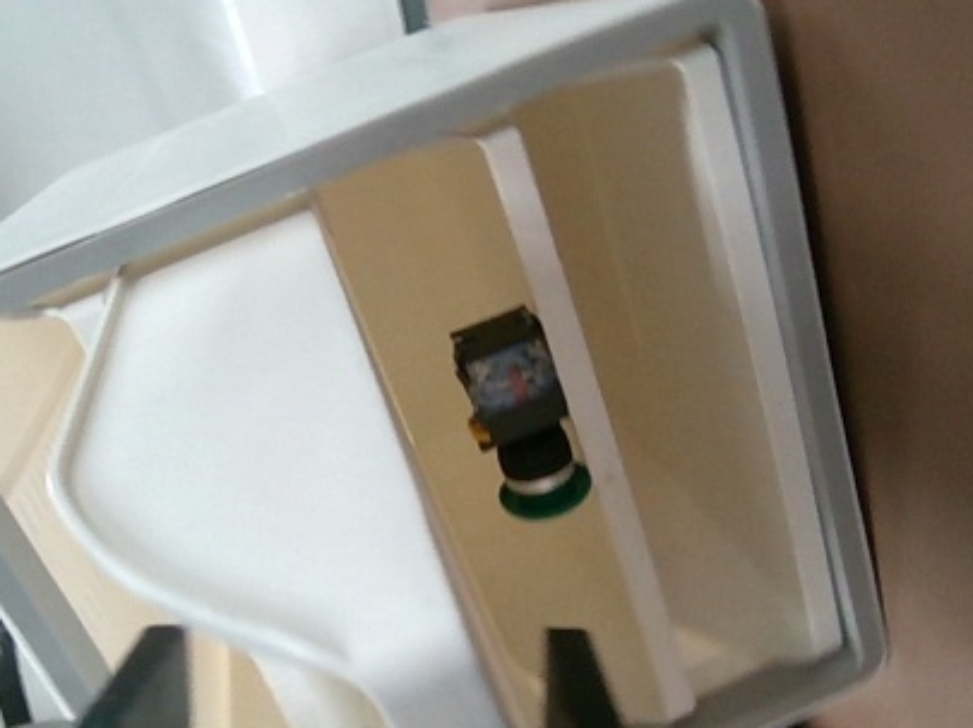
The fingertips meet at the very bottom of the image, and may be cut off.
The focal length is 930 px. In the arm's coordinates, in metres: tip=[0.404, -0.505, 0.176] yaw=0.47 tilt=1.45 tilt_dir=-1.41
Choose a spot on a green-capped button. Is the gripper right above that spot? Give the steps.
Green-capped button: at (520, 419)
Where the gripper would land: right of the image
Error right in the image: about -0.057 m
Error up in the image: about -0.177 m
Image right, in the arm's axes = (cos(yaw), sin(yaw)) = (cos(0.47), sin(0.47)) = (0.892, 0.453)
Image up, in the arm's axes = (-sin(yaw), cos(yaw)) = (-0.453, 0.892)
Move = error right * image right + error up * image up = -0.057 * (0.892, 0.453) + (-0.177) * (-0.453, 0.892) = (0.029, -0.184) m
Goal = tip + move = (0.404, -0.505) + (0.029, -0.184) = (0.433, -0.689) m
Distance to move = sqrt(0.029^2 + (-0.184)^2) = 0.186 m
Lined up (within 0.02 m)? 0.186 >= 0.02, so no
